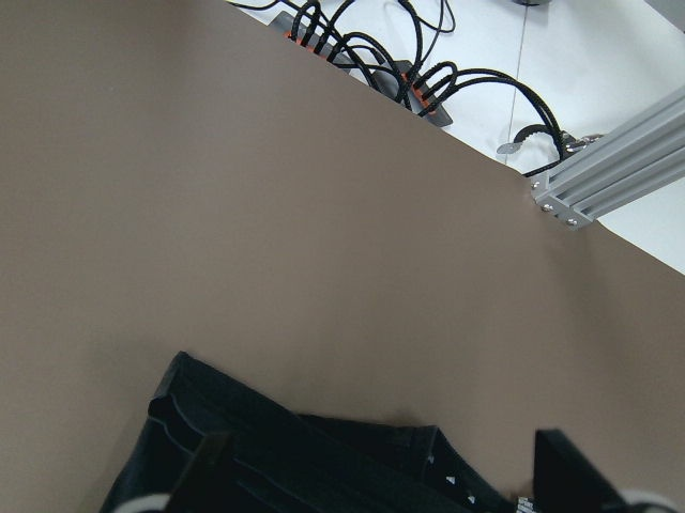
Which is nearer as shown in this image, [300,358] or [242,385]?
[242,385]

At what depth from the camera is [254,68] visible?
0.43 m

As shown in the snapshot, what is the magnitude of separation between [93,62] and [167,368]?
234mm

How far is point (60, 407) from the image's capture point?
0.28 meters

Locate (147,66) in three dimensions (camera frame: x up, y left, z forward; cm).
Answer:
(14.9, 15.2, 38.6)

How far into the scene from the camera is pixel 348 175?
17.03 inches

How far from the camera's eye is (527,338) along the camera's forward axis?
45.8cm

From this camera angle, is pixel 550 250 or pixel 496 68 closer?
pixel 550 250

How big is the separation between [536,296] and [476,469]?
181mm

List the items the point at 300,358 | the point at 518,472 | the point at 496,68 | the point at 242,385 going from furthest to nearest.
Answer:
1. the point at 496,68
2. the point at 518,472
3. the point at 300,358
4. the point at 242,385

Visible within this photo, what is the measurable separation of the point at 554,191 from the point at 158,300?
1.295 feet

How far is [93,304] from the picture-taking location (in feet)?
1.01

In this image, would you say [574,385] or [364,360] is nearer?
[364,360]

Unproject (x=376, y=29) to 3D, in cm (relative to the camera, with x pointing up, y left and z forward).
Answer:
(29.5, -4.2, 63.9)

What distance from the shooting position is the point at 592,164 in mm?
468

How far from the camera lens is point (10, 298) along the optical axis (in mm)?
290

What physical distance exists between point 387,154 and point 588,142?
15.92 inches

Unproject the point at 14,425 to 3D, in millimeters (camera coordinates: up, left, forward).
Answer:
(-91, 178, 268)

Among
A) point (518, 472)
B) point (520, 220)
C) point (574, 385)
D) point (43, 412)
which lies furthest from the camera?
point (520, 220)

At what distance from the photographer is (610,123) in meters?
0.80

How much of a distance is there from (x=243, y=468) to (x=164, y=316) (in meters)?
0.11

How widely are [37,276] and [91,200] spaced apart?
61 millimetres

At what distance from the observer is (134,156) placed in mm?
355
